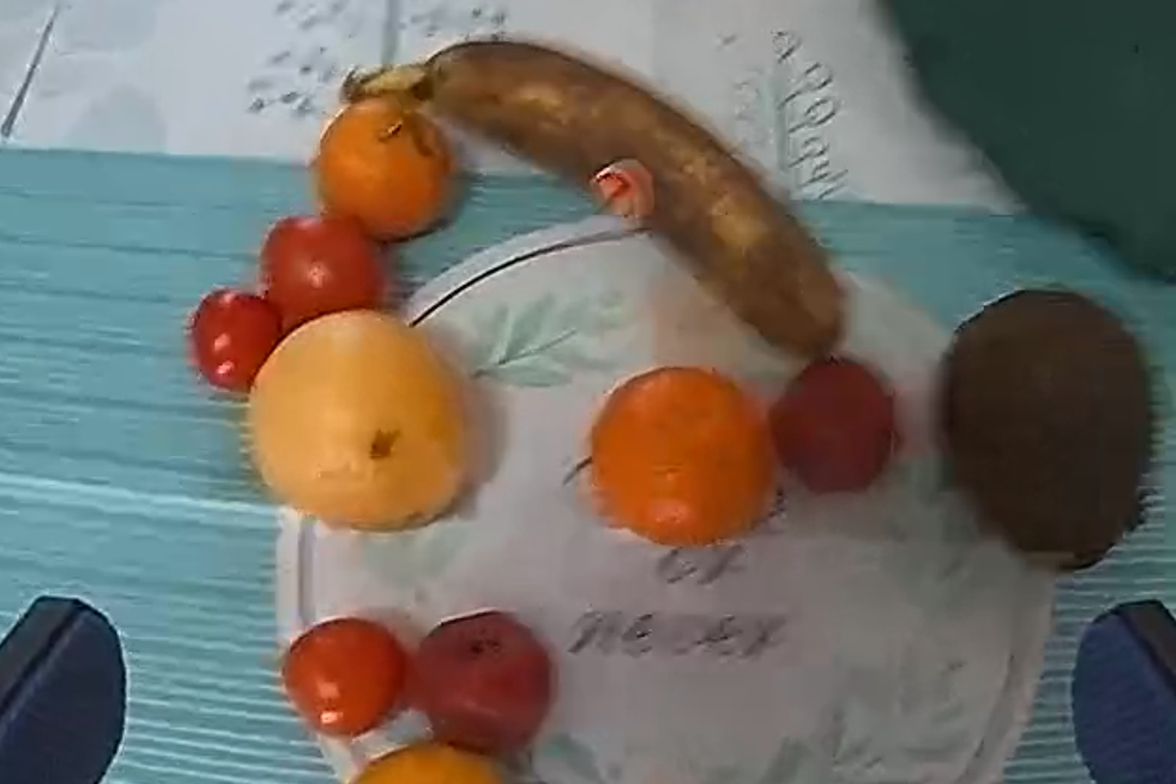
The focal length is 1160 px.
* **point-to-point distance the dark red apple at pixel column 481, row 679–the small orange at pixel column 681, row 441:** 7.3 centimeters
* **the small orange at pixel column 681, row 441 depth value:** 27.4 centimeters
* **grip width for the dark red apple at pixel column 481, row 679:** 3.2 centimeters
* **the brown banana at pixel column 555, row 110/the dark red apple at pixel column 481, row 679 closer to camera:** the dark red apple
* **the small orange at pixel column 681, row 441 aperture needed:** 4.4 centimeters
